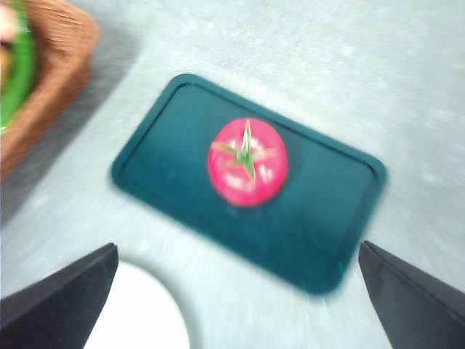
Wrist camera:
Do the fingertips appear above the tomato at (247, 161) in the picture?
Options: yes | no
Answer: no
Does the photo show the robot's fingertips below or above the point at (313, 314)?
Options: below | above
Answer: above
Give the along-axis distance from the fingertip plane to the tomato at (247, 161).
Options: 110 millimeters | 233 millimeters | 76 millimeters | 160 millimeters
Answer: 160 millimeters
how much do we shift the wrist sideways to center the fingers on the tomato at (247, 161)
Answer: 7 millimeters to the right
